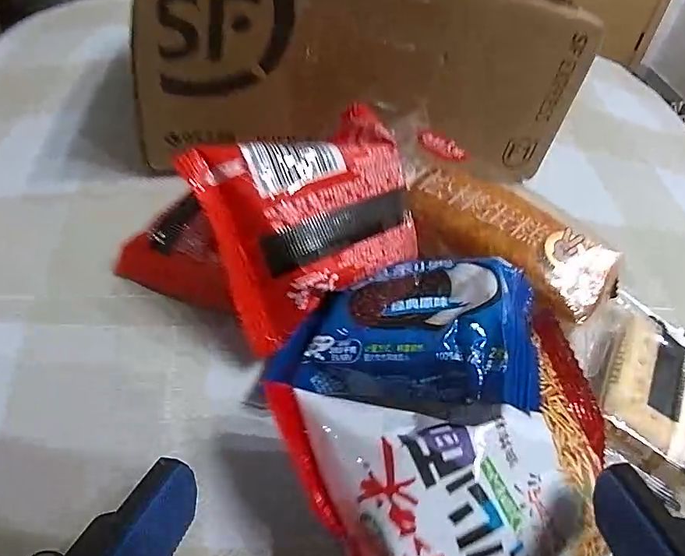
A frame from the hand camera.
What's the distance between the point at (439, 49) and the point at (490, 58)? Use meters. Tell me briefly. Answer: Best guess: 0.029 m.
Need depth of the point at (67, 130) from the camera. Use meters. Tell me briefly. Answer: 0.307 m from the camera.
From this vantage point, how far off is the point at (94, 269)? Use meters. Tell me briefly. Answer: 0.225 m.
